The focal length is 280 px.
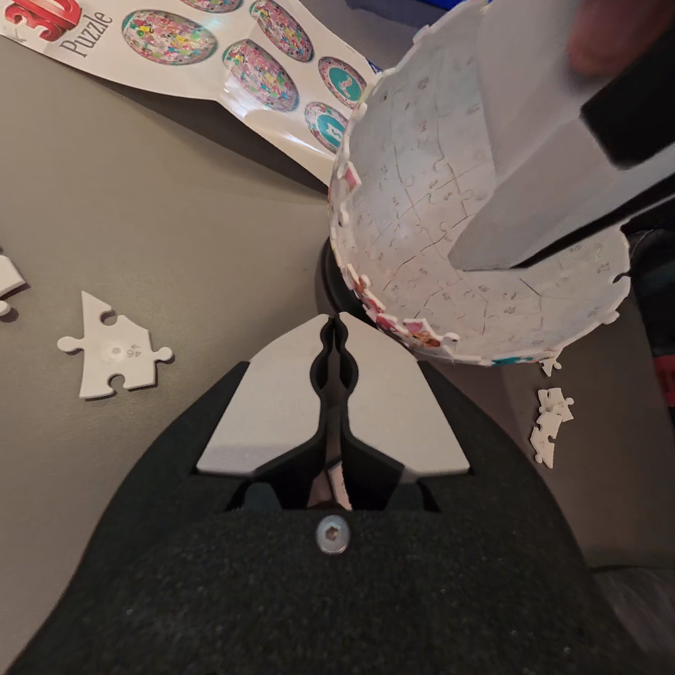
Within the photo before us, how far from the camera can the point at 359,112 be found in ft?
0.336

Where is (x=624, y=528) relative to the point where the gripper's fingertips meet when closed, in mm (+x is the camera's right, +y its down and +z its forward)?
(231, 163, 84)

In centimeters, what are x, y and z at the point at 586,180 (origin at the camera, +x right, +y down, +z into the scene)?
(4.9, -3.1, 5.6)

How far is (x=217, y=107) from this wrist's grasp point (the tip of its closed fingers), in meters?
0.139

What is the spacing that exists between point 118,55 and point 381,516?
0.228 meters

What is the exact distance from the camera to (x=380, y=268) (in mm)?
154

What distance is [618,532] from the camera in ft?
0.729

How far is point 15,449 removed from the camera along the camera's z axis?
9.5 cm

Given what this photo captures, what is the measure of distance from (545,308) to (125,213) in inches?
7.77

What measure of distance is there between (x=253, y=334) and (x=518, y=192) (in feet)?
0.378

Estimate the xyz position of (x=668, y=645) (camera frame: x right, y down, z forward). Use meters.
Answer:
(0.183, 0.170, 0.156)

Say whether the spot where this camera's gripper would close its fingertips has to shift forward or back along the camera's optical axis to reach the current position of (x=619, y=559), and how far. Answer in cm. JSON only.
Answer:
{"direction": "forward", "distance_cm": 7.2}

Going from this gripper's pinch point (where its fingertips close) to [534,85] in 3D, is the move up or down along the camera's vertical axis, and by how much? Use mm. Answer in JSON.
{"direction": "up", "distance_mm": 48}

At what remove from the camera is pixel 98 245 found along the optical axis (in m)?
0.120

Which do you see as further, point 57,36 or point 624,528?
point 624,528

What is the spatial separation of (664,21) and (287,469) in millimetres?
107

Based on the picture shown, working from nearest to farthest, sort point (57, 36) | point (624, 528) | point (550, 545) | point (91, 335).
point (550, 545)
point (91, 335)
point (57, 36)
point (624, 528)

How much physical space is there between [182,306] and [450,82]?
150 millimetres

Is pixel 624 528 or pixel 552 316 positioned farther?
pixel 624 528

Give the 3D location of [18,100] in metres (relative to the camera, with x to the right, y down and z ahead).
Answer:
(-0.135, -0.100, 0.120)

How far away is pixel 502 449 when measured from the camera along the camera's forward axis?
2.65 inches

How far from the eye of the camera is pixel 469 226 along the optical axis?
0.286 ft

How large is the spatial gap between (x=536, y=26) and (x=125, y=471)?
177 mm

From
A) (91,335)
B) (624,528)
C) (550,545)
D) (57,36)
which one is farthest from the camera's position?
(624,528)

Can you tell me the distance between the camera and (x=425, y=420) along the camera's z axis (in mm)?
75

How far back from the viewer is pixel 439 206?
15.8cm
